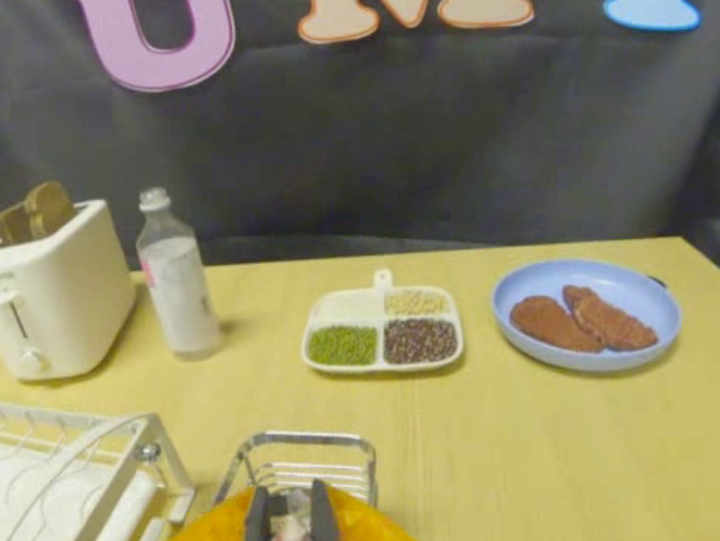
> Please tell me the depth of the surface at [293, 377] as seen from the camera. Answer in a sentence.
The surface at [293, 377] sits about 45.2 centimeters away.
> How far is the wooden table seen at [657, 493] from the surface at [254, 299]? Tell me briefly.
Estimated: 49.2 centimeters.
> In this image, is the wooden table seen at [657, 493] over 57 centimeters away from the camera? Yes or no?
no
> Measure the surface at [559, 264] to the surface at [360, 379], straight line. Answer in a sentence.
They're about 27.6 centimeters apart.
> what is distance of the surface at [254, 299] to the camera
Tell me briefly.
Approximately 60.5 centimeters.
> Say how far the surface at [404, 0] is from the surface at [219, 392]. Tell me briefly.
61.0 centimeters
